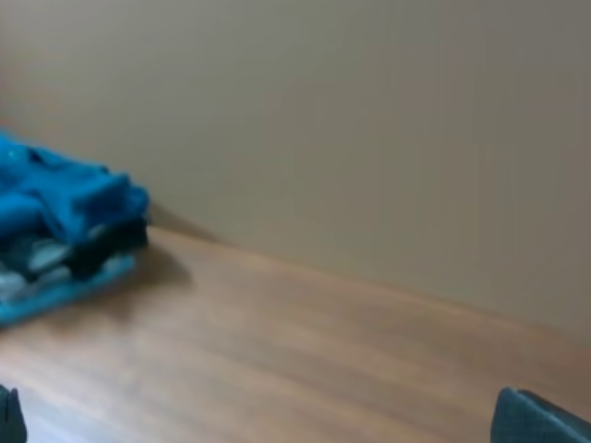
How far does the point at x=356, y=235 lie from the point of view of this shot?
718 mm

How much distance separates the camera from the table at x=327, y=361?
588 mm

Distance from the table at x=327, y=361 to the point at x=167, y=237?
392 mm

